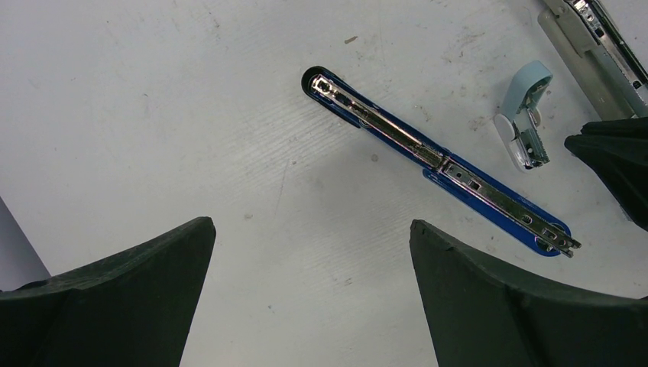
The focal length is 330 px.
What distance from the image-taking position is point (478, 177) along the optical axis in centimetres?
28.5

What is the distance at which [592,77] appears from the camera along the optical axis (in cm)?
28.5

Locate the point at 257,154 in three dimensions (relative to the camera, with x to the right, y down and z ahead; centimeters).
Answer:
(-6.2, -3.3, 32.2)

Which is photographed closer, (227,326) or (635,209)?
(635,209)

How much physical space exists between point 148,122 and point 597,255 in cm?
45.7

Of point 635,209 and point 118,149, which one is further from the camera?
point 118,149

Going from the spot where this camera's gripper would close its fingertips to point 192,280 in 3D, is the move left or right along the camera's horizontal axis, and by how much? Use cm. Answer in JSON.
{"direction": "left", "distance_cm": 4.4}

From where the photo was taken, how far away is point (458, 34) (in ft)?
0.965

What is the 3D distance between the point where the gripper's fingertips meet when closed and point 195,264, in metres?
0.051

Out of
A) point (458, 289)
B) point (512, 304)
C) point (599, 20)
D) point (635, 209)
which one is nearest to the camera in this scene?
point (512, 304)

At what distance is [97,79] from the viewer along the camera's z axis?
1.051ft

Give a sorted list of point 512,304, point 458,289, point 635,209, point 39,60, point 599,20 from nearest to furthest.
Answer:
point 512,304
point 458,289
point 635,209
point 599,20
point 39,60

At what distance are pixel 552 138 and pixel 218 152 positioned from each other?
12.39 inches

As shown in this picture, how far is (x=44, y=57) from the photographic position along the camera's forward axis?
12.62 inches

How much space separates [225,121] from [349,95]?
0.406 feet

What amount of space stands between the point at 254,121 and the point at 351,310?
0.699ft

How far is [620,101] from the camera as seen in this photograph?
283 millimetres

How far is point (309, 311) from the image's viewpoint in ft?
1.128

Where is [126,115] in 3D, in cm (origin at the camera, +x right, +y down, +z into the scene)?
(-19.3, -7.2, 32.4)

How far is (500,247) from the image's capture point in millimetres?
321

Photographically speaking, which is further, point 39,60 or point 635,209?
point 39,60

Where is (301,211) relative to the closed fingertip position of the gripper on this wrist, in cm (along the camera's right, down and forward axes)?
(-1.5, 0.7, 17.9)

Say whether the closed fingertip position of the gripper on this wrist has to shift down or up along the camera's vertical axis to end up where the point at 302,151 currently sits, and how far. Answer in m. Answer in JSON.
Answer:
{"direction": "up", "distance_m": 0.052}

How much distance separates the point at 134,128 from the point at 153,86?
0.045m

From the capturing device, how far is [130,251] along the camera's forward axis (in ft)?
0.331

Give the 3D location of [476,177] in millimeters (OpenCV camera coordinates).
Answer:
(134, -9, 286)

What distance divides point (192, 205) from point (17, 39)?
0.232 metres
